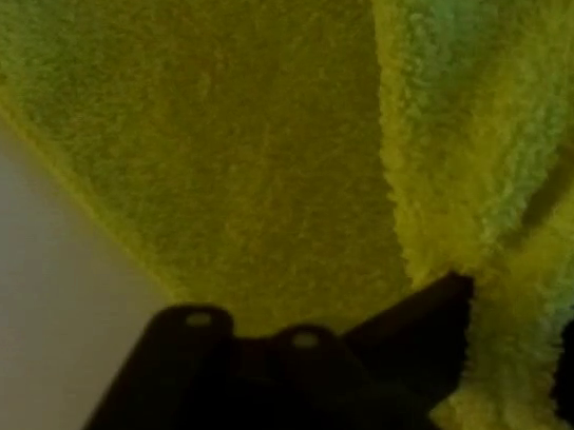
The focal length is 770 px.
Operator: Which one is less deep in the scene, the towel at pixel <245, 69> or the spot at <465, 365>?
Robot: The spot at <465, 365>.
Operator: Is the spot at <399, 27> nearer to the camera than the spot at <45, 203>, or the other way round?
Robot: The spot at <399, 27>.
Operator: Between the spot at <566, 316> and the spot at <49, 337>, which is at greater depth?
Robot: The spot at <49, 337>.
